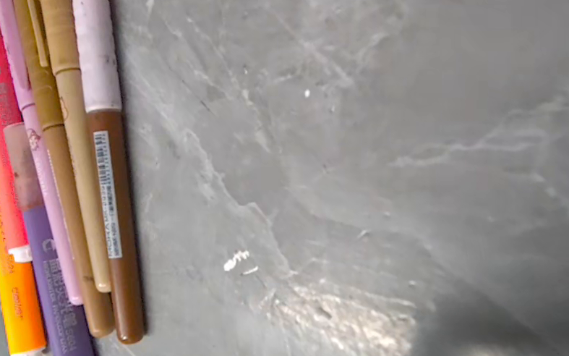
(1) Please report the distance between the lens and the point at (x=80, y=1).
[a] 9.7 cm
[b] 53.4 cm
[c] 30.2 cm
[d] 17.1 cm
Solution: [d] 17.1 cm
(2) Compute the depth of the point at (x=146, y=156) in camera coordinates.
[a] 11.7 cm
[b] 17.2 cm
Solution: [b] 17.2 cm
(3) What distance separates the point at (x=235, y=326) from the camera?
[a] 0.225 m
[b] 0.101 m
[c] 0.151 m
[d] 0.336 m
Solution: [c] 0.151 m
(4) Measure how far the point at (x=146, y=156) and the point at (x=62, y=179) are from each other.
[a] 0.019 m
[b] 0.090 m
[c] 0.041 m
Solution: [c] 0.041 m
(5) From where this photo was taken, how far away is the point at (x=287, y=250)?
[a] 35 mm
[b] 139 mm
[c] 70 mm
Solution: [b] 139 mm
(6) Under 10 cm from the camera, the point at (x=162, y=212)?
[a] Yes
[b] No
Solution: [b] No
